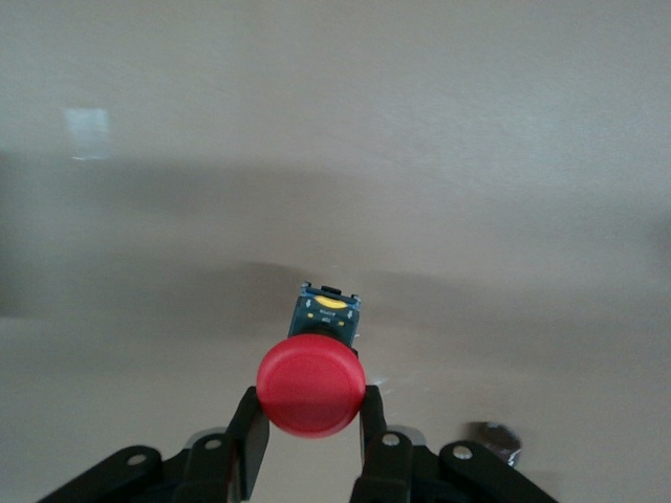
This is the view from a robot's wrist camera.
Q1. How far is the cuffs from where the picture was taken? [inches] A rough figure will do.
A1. No cuffs in view, so I can't say.

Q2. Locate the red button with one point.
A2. 311,384

